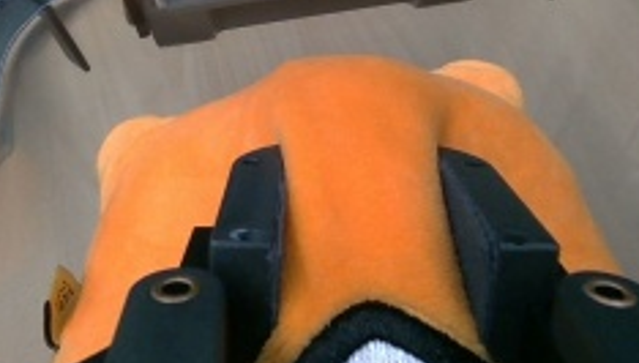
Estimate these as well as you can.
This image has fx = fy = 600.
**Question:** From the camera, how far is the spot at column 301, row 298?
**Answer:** 8.2 cm

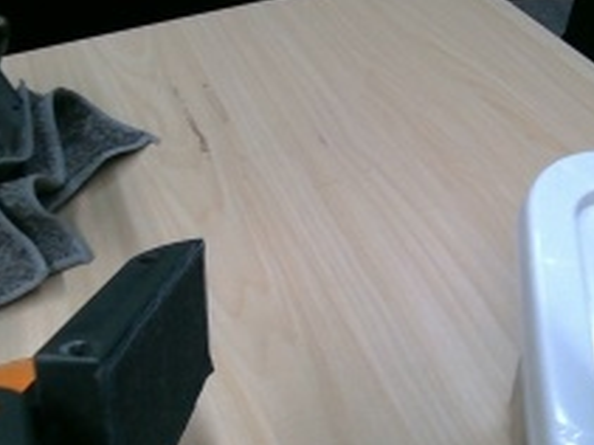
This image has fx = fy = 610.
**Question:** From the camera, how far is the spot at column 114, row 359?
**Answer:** 6.9 cm

